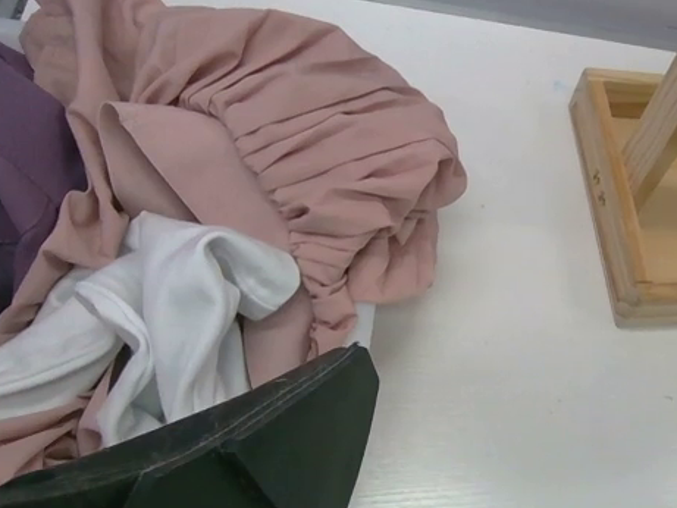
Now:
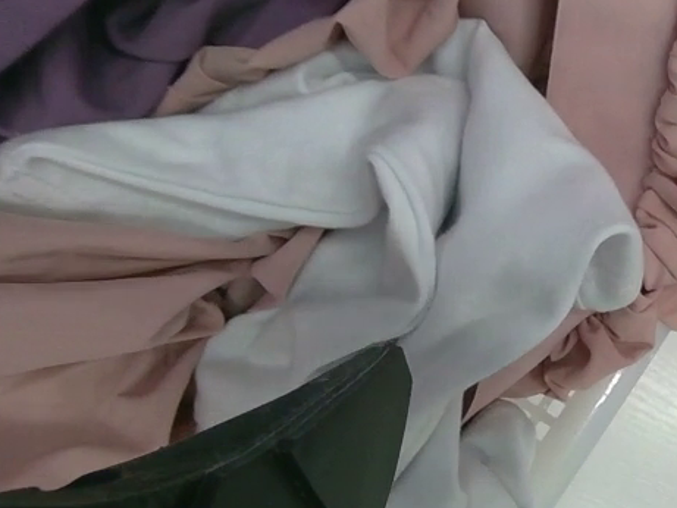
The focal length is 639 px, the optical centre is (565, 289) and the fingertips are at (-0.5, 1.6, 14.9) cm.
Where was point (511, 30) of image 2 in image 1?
[158, 204]
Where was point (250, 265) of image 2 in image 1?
[75, 417]
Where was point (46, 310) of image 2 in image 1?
out of view
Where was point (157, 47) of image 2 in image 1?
out of view
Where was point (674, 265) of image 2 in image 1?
[329, 259]
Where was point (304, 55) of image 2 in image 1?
[48, 285]
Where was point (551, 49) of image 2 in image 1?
[180, 197]
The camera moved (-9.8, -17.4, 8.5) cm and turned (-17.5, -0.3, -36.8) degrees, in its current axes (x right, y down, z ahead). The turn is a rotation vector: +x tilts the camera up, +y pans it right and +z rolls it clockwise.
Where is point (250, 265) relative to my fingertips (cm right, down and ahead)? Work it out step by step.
Match in image 1: (75, 417)
Lens distortion: small
Corrected for the turn = (75, 417) rotated by (17.5, 0.3, 36.8) degrees = (135, -104)
Parallax in y = -104 - 265 = -369 px
Pixels from centre = -104 - 289 = -393 px
Depth = (focal length · move down - pixels from centre · move ahead) / parallax = (639 · (-17.4) - (-393) · 8.5) / (-369) = (-11118.6 - (-3340.5)) / (-369) = -7778.1 / (-369) = 21.1 cm
Right of the camera = (x - centre x) · depth / focal length = (250 - 565) · 21.1 / 639 = -10.4 cm
Down from the camera = (y - centre y) · depth / focal length = (265 - 289) · 21.1 / 639 = -0.8 cm
Offset = (right, down, depth) - fingertips = (-10.4, -0.8, 21.1) - (-0.5, 1.6, 14.9) = (-9.9, -2.4, 6.2) cm
Would the fingertips close on that exact spot? no
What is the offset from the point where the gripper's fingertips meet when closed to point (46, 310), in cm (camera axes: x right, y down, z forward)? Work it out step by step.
Match in image 1: out of view, so can't triangulate
Depth by eye ≈ 17.0 cm
Right of the camera ≈ -14.0 cm
Down from the camera ≈ 0.6 cm
Offset = (right, down, depth) - fingertips = (-14.0, 0.6, 17.0) - (-0.5, 1.6, 14.9) = (-13.5, -1.0, 2.1) cm
Would the fingertips close on that exact spot? no
